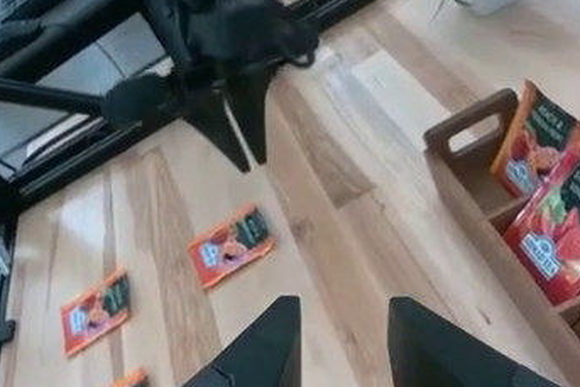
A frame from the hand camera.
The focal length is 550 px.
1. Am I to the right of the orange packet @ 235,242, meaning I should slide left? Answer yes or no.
Yes.
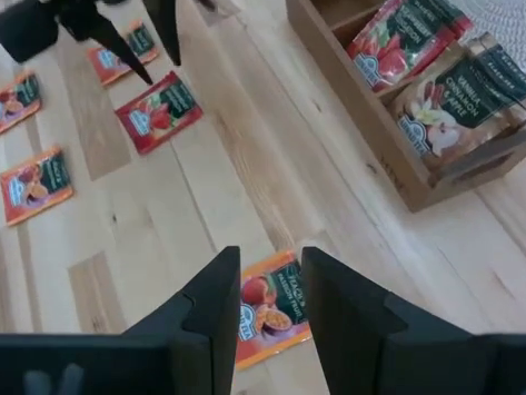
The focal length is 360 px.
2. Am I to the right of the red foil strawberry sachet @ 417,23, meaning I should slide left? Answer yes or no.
No.
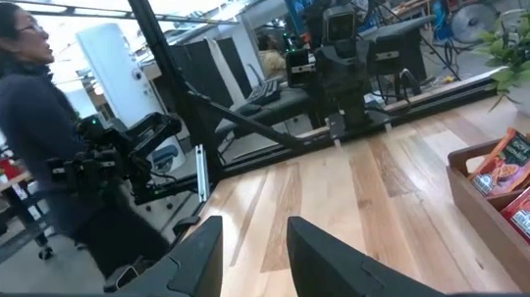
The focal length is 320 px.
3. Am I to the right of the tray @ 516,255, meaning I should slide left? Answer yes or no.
No.
